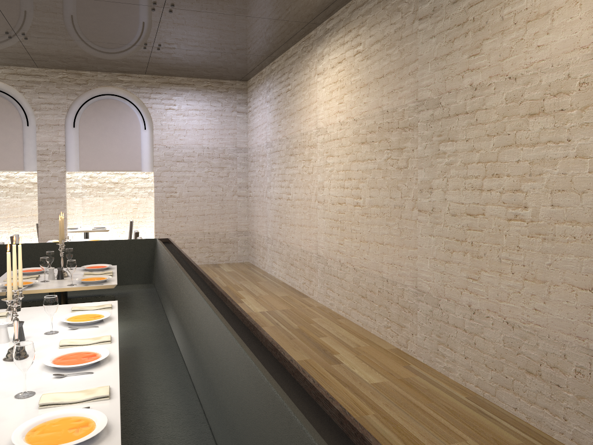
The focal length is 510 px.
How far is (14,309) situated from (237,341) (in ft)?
4.33

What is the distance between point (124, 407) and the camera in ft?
9.37

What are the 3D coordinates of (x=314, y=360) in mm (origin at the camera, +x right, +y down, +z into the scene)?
(168, 1515, 4869)

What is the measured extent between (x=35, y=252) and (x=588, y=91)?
5.74 metres

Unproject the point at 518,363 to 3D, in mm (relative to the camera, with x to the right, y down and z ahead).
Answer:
(1584, 1155, 3660)

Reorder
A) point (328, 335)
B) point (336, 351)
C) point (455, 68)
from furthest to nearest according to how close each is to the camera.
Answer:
point (328, 335)
point (336, 351)
point (455, 68)

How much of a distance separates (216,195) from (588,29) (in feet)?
27.8

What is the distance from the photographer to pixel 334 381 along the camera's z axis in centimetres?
436

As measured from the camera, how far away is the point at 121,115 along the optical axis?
10.2m

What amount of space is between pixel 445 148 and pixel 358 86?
6.09ft

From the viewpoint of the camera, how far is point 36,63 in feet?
30.3

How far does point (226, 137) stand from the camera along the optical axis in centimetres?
1081

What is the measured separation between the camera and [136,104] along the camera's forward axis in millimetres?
10316

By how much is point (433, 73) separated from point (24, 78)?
806 centimetres

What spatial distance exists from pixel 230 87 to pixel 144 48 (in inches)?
111

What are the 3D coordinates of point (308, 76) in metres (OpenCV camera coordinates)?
(0.18, -1.81, 7.49)

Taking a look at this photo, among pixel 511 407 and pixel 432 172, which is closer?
pixel 511 407

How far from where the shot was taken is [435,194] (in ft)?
15.0

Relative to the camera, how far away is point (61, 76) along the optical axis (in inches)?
383

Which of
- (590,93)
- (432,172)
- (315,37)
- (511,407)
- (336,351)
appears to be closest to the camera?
(590,93)

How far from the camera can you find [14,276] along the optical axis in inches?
107

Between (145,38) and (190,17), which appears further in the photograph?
(145,38)

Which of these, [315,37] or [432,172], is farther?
[315,37]
